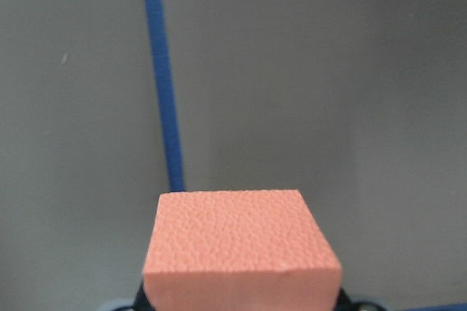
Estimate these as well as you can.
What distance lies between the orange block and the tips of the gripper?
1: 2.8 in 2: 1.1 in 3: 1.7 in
3

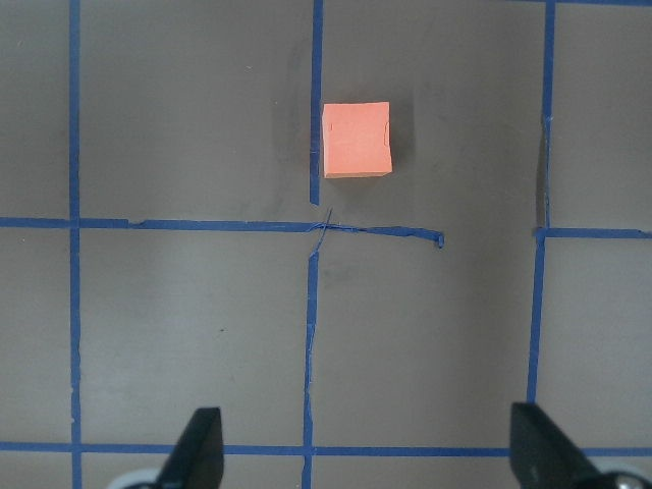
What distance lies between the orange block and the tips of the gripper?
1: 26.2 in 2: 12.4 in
2

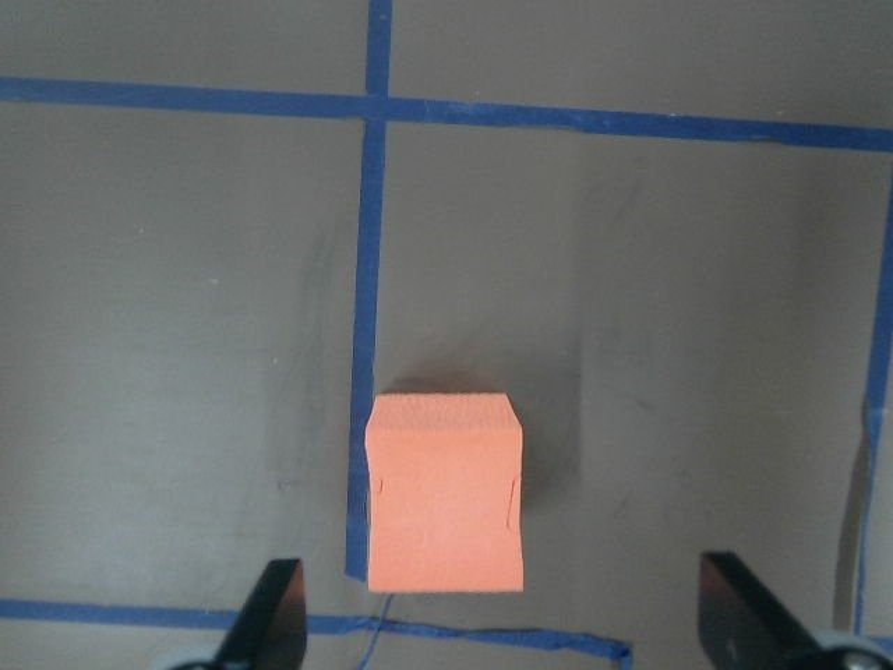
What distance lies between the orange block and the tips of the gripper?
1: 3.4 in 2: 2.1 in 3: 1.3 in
1

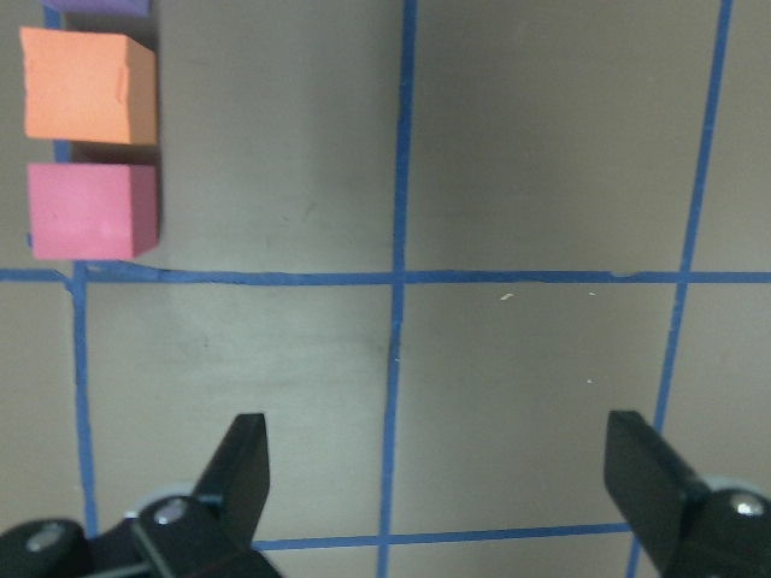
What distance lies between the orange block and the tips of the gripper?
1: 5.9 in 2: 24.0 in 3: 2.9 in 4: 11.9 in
4

